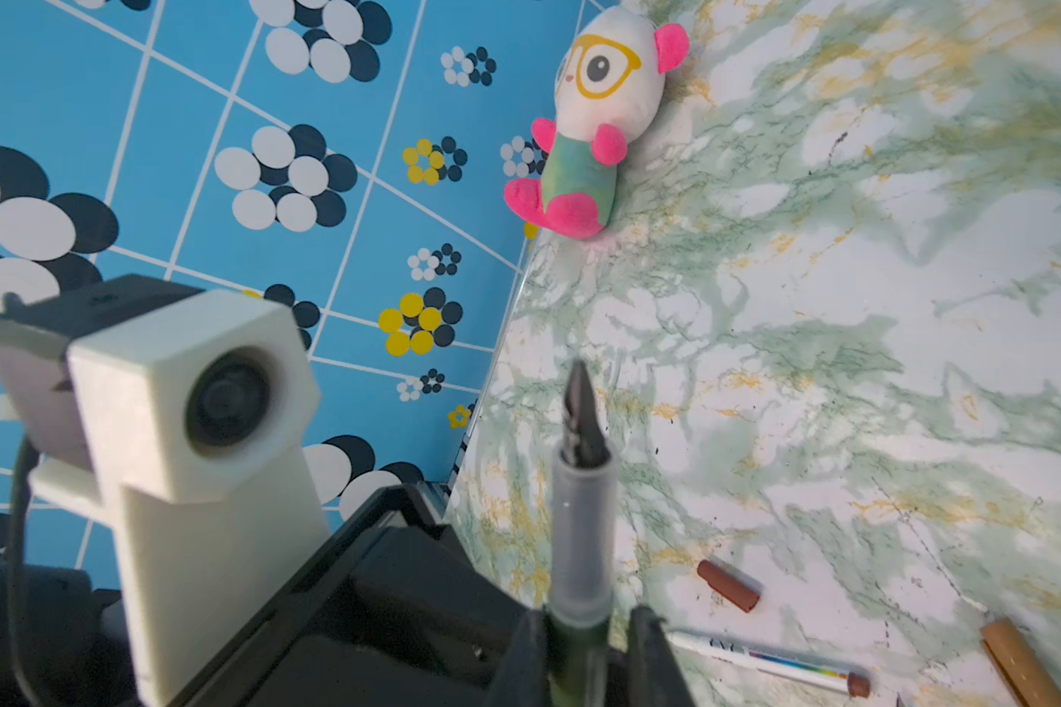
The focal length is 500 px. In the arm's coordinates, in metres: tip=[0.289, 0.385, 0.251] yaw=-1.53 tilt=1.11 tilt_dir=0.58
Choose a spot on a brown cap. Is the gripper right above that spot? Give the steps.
Brown cap: pixel (731, 588)
Going straight down, the gripper lands at: (578, 635)
Offset right in the picture: about -0.105 m (measured parallel to the ground, though from here the point appears right of the landing spot)
Offset up in the picture: about 0.004 m
Picture right, in the arm's axes = (cos(yaw), sin(yaw)) = (cos(-1.53), sin(-1.53)) = (0.041, -0.999)
Picture up, in the arm's axes = (-sin(yaw), cos(yaw)) = (0.999, 0.041)
Move = offset right * picture right + offset up * picture up = -0.105 * (0.041, -0.999) + 0.004 * (0.999, 0.041) = (0.000, 0.105) m
Goal = tip + move = (0.289, 0.385) + (0.000, 0.105) = (0.289, 0.490) m
Distance to move = sqrt(0.000^2 + 0.105^2) = 0.105 m
Lined up (within 0.02 m)? 0.105 >= 0.02, so no
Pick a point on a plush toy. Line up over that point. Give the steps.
Plush toy: pixel (621, 55)
Going straight down, the gripper lands at: (578, 635)
Offset right in the picture: about -0.109 m (measured parallel to the ground, though from here the point appears right of the landing spot)
Offset up in the picture: about 0.387 m
Picture right, in the arm's axes = (cos(yaw), sin(yaw)) = (cos(-1.53), sin(-1.53)) = (0.041, -0.999)
Picture up, in the arm's axes = (-sin(yaw), cos(yaw)) = (0.999, 0.041)
Move = offset right * picture right + offset up * picture up = -0.109 * (0.041, -0.999) + 0.387 * (0.999, 0.041) = (0.382, 0.125) m
Goal = tip + move = (0.289, 0.385) + (0.382, 0.125) = (0.671, 0.510) m
Distance to move = sqrt(0.382^2 + 0.125^2) = 0.402 m
Lined up already (within 0.02 m)? 0.402 >= 0.02, so no
